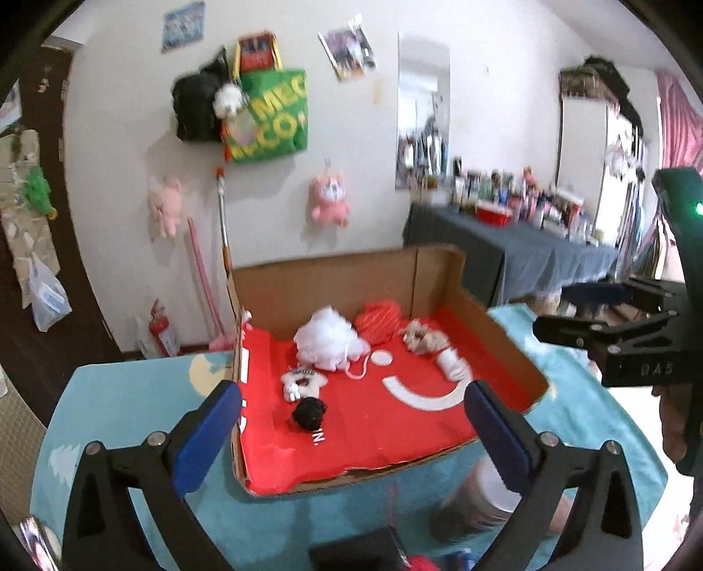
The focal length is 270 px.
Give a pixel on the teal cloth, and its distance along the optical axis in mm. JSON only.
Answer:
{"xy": [132, 395], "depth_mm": 306}

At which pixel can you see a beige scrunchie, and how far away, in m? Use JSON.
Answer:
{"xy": [422, 336], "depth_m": 0.430}

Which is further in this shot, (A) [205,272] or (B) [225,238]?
(A) [205,272]

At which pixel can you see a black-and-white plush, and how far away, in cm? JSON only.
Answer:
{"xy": [301, 380], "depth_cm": 34.8}

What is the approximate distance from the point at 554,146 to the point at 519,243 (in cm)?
132.5

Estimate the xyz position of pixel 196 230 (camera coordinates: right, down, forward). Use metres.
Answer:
(-0.726, -0.347, 1.073)

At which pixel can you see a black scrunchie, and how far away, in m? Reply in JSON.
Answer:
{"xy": [310, 413], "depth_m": 0.279}

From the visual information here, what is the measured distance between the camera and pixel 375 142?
3.578 feet

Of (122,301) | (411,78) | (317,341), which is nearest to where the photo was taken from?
(317,341)

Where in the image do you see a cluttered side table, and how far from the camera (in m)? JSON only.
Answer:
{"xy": [527, 246], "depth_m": 0.805}

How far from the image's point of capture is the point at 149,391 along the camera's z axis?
1.047ft

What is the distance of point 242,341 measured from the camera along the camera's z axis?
337 mm

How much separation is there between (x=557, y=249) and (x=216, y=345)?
173.4 centimetres

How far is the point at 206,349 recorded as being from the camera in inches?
56.04

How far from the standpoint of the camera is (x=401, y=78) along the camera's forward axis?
0.927 meters

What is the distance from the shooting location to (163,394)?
320 millimetres

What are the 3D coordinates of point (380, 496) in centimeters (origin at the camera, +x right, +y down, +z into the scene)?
(2.9, 19.8, 22.7)

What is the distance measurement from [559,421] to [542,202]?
3.979ft

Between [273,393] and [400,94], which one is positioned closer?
[273,393]

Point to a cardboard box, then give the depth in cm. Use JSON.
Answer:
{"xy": [352, 275], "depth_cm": 40.4}

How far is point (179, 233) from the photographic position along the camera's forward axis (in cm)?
105.5

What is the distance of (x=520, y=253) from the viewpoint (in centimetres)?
76.6

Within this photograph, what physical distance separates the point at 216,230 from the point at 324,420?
111.1 centimetres
